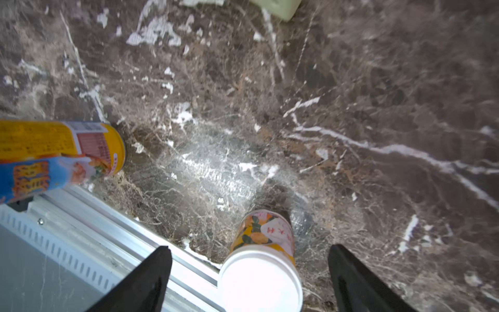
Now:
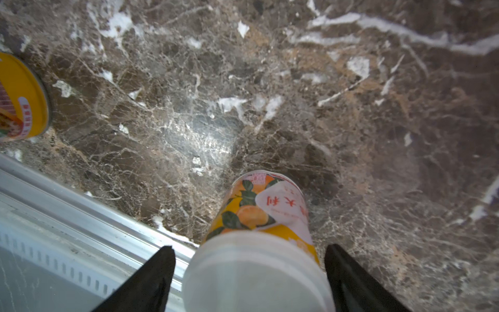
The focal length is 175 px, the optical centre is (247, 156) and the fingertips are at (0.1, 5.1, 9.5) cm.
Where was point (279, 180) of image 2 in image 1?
[275, 217]
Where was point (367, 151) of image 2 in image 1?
[330, 201]
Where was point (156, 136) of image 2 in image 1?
[195, 182]
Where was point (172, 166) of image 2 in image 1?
[203, 203]
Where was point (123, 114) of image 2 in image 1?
[175, 166]
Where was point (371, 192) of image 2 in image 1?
[335, 229]
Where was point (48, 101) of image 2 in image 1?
[125, 154]
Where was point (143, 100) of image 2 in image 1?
[191, 159]
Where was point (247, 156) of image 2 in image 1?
[255, 199]
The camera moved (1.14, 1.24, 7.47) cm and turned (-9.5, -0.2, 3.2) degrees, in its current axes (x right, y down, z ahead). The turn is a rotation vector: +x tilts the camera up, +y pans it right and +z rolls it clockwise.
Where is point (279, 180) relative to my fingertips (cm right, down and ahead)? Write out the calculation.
Same point in image 1: (275, 217)
Lens distortion: small
With the camera's turn undone = (275, 217) rotated by (9.5, 0.2, -3.2) degrees = (277, 184)
Parallax in y = 184 - 180 = 4 px, too small to triangulate
Depth by eye ≈ 11.6 cm
Right of the camera = (x - centre x) * depth / focal length = (279 - 247) * 11.6 / 175 = 2.1 cm
Down from the camera = (y - centre y) * depth / focal length = (180 - 156) * 11.6 / 175 = 1.6 cm
From the fingertips = (right, down, depth) - fingertips = (2.1, 1.6, 11.6) - (0.1, 5.1, 9.5) = (2.0, -3.5, 2.1) cm
Between the fingers? no
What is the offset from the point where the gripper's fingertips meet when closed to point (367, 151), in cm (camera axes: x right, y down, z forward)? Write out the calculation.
Same point in image 1: (330, 201)
Lens distortion: small
With the camera's turn undone = (330, 201) rotated by (9.5, 0.2, -3.2) degrees = (330, 167)
Parallax in x = 330 - 367 = -37 px
Pixels from centre = 330 - 247 = 83 px
Depth = (focal length * move right - pixels from centre * move ahead) / parallax = (175 * 1.14 - 83 * 7.47) / (-37) = (199.5 - 620.01) / (-37) = -420.51 / (-37) = 11.4 cm
Right of the camera = (x - centre x) * depth / focal length = (367 - 247) * 11.4 / 175 = 7.8 cm
Down from the camera = (y - centre y) * depth / focal length = (151 - 156) * 11.4 / 175 = -0.3 cm
From the fingertips = (right, down, depth) - fingertips = (7.8, -0.3, 11.4) - (0.1, 5.1, 9.5) = (7.7, -5.4, 1.9) cm
Between the fingers? no
